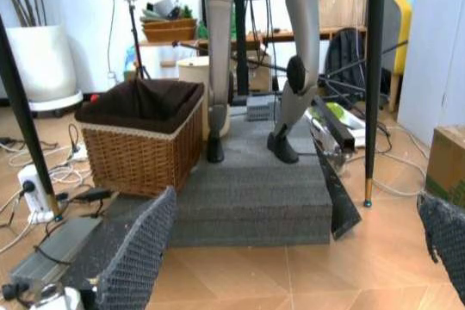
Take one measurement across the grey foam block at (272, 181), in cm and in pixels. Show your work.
True span ≈ 52.1 cm
Edge pixels: (187, 182), (324, 181)
Apparent span = √((324 - 187)² + (182 - 181)²) = 137 px
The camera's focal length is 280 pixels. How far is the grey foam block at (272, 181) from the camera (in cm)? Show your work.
Distance = focal length · true span / apparent span = 280 · 52.1 / 137 = 106.5 cm
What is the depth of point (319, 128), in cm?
159.4
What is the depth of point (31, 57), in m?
2.034
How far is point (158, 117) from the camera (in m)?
1.273
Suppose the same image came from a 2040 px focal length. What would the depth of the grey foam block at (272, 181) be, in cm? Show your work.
Distance = focal length · true span / apparent span = 2040 · 52.1 / 137 = 775.8 cm
